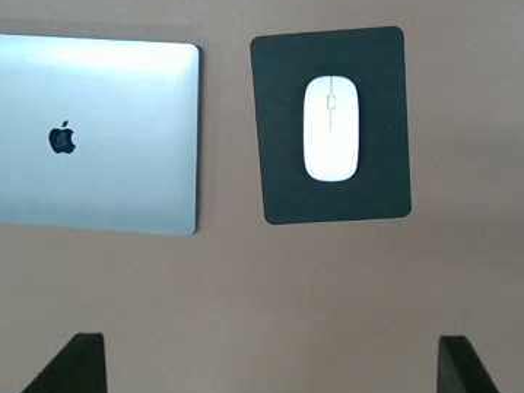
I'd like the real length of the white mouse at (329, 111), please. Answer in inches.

4.4 in

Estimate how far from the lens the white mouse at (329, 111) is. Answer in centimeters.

59.8 cm

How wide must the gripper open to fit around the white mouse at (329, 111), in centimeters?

5.7 cm

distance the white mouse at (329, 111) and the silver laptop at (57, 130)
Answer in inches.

11.8 in

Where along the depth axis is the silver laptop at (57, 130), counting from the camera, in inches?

24.5 in

